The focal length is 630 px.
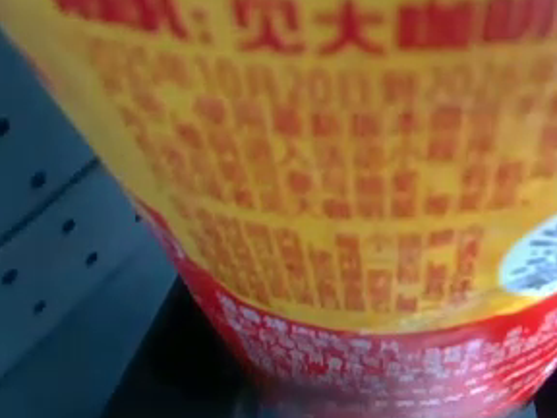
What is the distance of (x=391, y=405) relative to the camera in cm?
7.0

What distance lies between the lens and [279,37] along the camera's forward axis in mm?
35

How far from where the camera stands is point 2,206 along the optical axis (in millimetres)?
198

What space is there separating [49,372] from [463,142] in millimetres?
224

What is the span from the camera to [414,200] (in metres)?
0.042

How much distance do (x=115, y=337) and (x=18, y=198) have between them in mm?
65

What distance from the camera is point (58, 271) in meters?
0.229

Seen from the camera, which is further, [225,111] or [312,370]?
[312,370]

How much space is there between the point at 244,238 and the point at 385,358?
0.066 feet

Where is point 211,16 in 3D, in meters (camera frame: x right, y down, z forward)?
(-0.003, -0.010, 0.035)

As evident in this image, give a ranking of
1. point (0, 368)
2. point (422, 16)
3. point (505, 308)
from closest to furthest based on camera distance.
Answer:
point (422, 16) → point (505, 308) → point (0, 368)

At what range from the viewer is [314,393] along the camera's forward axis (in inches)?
2.84

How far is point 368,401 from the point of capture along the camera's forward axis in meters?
0.070

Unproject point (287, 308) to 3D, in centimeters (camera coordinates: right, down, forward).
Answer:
(0.1, 0.9, 5.7)

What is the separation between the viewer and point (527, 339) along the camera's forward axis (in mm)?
60

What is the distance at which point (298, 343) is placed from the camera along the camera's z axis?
0.061 metres

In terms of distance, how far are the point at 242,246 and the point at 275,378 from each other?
0.092 feet

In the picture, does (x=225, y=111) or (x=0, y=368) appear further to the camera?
(x=0, y=368)

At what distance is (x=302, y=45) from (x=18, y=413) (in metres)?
0.225

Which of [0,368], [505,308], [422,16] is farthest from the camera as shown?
[0,368]

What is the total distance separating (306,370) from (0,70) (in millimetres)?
144

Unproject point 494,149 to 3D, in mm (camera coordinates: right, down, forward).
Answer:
(13, -4, 38)
